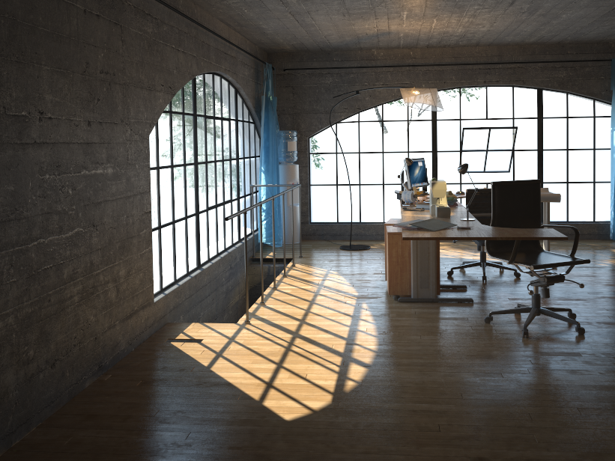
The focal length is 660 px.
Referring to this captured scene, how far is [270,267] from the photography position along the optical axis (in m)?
7.58

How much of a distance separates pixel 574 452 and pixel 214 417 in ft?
5.35

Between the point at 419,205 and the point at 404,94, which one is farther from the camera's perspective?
the point at 404,94

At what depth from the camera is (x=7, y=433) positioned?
9.87ft

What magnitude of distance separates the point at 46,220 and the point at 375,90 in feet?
19.7

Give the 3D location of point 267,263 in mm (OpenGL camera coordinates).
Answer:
(-467, -372, -7758)

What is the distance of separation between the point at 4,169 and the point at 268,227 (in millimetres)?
5084

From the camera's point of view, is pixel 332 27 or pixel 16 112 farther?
pixel 332 27

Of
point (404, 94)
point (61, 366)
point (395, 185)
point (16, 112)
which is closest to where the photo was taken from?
point (16, 112)

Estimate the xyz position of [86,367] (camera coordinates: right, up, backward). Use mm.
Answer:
(-1205, -740, -3729)

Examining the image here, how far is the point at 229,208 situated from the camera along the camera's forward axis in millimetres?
18303

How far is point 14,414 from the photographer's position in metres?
3.06

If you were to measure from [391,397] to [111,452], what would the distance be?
1.37m

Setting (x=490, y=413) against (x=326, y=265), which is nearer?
(x=490, y=413)

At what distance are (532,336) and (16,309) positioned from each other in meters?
3.15

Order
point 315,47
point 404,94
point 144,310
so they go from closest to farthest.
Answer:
point 144,310
point 404,94
point 315,47

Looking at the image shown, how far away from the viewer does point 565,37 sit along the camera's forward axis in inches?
299

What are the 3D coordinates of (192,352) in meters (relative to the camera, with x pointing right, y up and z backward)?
(-0.73, -0.77, -4.28)

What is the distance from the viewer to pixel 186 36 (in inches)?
210

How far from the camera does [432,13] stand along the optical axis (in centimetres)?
605

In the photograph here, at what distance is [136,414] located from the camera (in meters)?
3.34

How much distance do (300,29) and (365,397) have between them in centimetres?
454

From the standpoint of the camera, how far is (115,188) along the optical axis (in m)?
4.04
